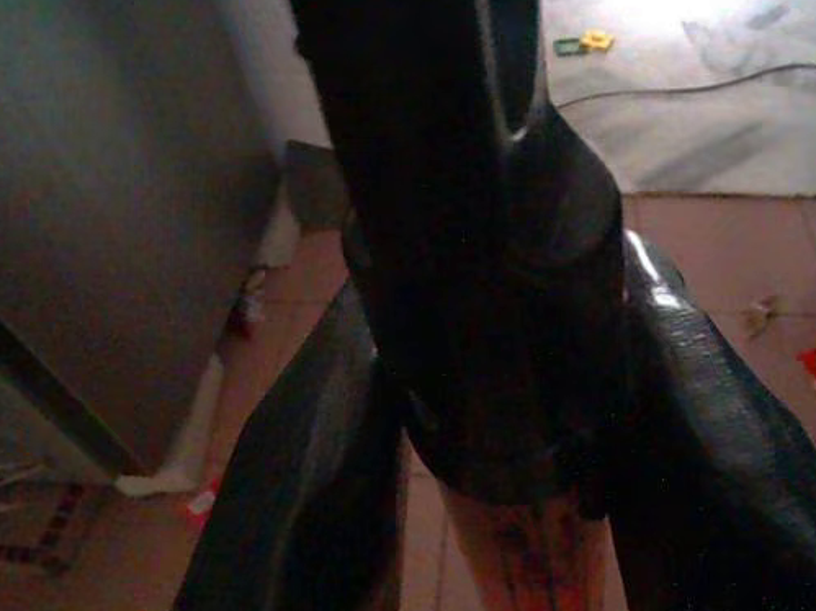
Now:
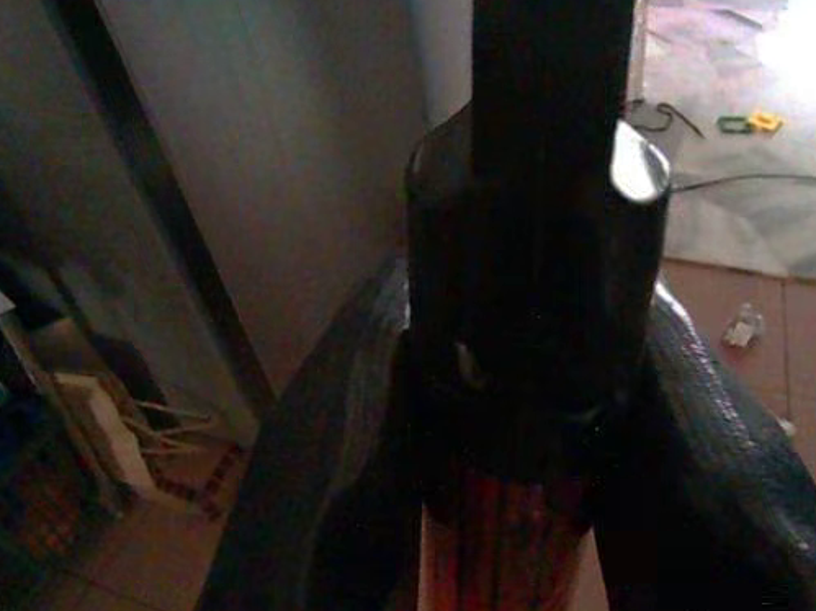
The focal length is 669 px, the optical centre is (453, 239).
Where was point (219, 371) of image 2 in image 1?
[25, 412]
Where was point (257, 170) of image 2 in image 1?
[16, 168]
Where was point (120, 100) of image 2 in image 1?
out of view
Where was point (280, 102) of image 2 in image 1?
[32, 80]
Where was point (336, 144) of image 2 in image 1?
[125, 122]
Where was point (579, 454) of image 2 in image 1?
on the gripper
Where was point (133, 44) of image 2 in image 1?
out of view
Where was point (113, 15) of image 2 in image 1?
out of view
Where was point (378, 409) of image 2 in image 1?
on the gripper
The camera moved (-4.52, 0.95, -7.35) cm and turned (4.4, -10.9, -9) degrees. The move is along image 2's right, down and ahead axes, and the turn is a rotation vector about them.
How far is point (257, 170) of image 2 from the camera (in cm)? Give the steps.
Same point in image 1: (16, 168)
Lens distortion: small
Corrected for the turn = (16, 168) rotated by (-4.4, 10.9, 9) degrees = (192, 173)
Disparity in x = 192 − 257 = -65 px
Pixels from centre = 192 − 453 = -261 px
Depth = (focal length × move right − pixels from centre × move ahead) / disparity = (669 × (-4.52) − (-261) × (-7.35)) / (-65) = (-3023.88 − 1918.35) / (-65) = -4942.23 / (-65) = 76.0 cm
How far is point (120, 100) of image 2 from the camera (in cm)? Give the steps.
Same point in image 1: out of view, so can't triangulate
Depth by eye ≈ 58.8 cm
